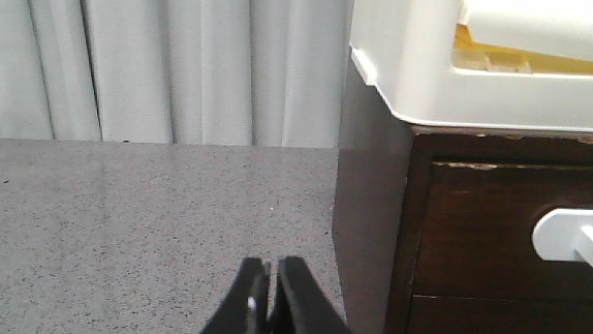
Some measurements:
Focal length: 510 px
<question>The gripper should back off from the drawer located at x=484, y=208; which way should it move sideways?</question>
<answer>left</answer>
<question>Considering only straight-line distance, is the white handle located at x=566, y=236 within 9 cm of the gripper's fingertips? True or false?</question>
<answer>false</answer>
